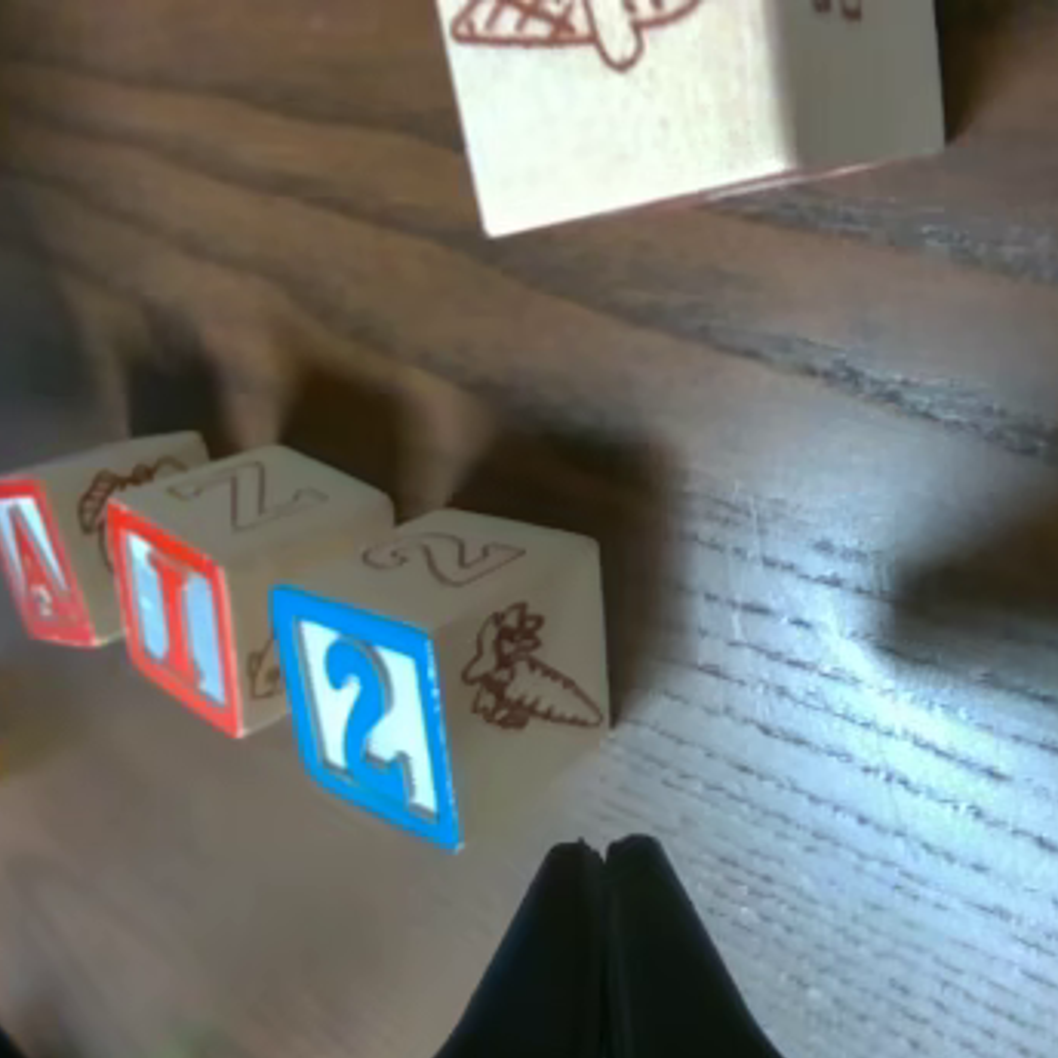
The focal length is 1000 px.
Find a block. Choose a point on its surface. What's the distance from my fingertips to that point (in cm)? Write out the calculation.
Where the fingertips would meet: pixel (588, 916), depth: about 9.5 cm
Block: pixel (447, 628), depth: about 10.6 cm
Ahead = object depth - fingertip depth = 10.6 - 9.5 = 1.1 cm
Right of the fingertips: about -1.5 cm
Down from the fingertips: about -2.6 cm
Straight-line distance = sqrt(ahead^2 + right^2 + down^2) = sqrt(1.1^2 + (-1.5)^2 + (-2.6)^2) = 3.2 cm
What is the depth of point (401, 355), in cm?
13.8
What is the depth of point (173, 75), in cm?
14.8
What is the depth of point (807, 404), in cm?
10.2
